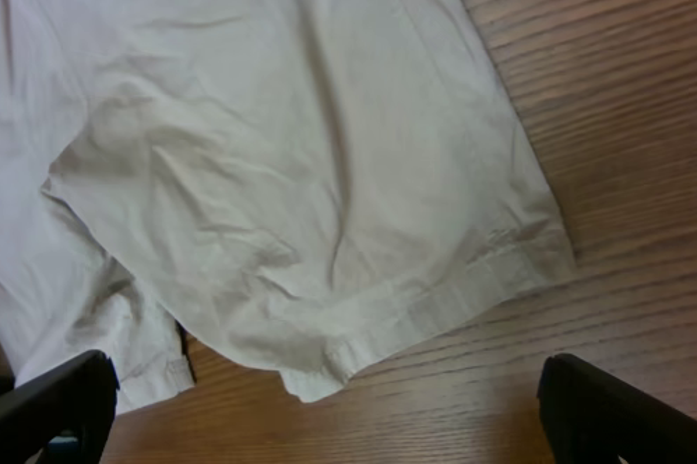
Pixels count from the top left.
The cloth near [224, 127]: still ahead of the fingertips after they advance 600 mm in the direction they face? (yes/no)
No

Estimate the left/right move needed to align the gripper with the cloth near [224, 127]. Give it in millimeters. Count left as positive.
+81

